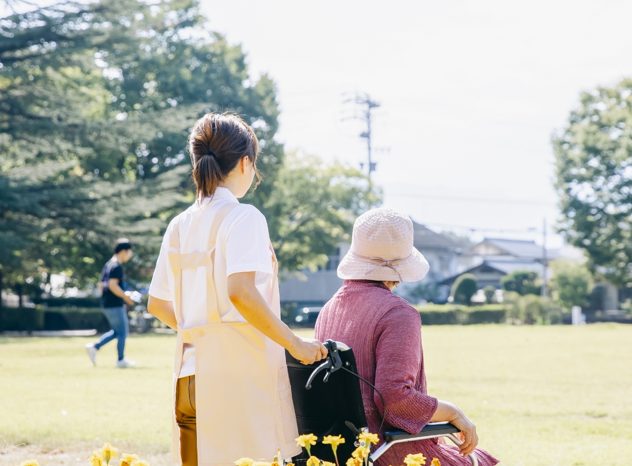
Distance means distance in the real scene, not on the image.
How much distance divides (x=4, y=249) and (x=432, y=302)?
42809mm

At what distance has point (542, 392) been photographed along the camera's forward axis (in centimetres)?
954

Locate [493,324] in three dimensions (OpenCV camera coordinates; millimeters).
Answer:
(8890, 4587, 38628)

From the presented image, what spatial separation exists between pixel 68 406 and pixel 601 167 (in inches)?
1715

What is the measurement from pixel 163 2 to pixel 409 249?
2533 cm

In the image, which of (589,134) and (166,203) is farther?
(589,134)

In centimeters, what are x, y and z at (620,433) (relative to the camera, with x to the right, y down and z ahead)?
(263, 173, 667)

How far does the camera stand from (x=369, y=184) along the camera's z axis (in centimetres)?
4267

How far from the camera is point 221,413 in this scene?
9.04 feet

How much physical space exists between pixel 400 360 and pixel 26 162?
24754 mm

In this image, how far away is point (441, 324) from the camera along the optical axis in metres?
39.1

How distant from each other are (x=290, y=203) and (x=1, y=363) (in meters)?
27.9

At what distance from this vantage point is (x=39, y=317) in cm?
3287

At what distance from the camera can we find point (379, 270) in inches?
114

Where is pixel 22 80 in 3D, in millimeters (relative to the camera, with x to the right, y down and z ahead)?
(-8302, -4307, 21597)

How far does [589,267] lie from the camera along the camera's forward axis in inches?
1848

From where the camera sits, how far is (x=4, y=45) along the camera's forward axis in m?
20.2

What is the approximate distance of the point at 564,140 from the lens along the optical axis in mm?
49300

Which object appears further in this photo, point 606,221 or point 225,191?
point 606,221

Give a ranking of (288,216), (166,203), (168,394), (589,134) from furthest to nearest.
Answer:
1. (589,134)
2. (288,216)
3. (166,203)
4. (168,394)

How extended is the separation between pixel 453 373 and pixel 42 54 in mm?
14924

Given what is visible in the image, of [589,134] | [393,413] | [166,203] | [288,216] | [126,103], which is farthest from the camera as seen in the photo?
[589,134]

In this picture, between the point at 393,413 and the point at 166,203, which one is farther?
the point at 166,203
